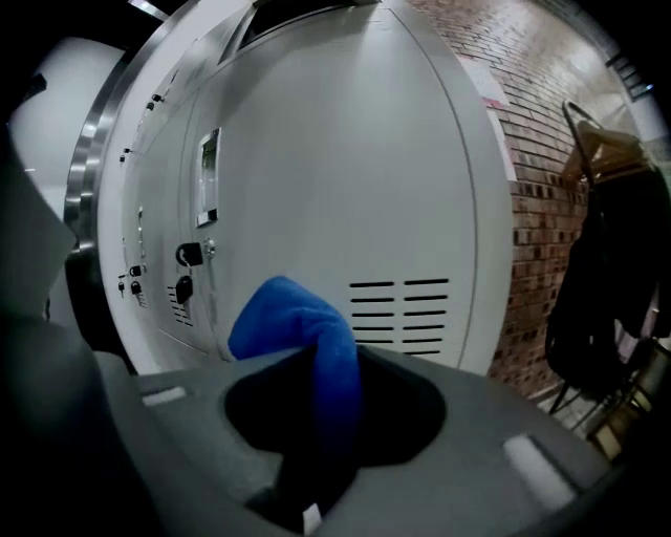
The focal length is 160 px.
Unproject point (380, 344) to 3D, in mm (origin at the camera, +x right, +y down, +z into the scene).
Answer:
(34, 61, 114)

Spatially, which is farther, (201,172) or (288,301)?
(201,172)

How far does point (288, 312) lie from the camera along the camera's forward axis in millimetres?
104

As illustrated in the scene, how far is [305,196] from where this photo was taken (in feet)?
0.35

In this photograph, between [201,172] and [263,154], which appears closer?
[263,154]

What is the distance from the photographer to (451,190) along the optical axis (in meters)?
0.08

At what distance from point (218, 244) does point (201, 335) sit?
146mm

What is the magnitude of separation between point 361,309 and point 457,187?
107 millimetres

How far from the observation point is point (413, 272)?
99 mm

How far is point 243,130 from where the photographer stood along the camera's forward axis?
110 millimetres

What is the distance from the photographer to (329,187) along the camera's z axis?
0.335ft

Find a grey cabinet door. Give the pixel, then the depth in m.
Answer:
[346,157], 0.096 m

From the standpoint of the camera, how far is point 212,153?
0.403 ft

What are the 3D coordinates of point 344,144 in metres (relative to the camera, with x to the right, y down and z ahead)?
(0.005, -0.086, 0.094)

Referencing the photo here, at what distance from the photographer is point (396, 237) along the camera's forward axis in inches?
3.85

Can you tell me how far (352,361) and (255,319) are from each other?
0.08 metres

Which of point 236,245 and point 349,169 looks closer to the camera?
point 349,169

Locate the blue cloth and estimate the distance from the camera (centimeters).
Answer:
(301, 326), 10.1 centimeters

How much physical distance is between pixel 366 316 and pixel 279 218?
0.10 m
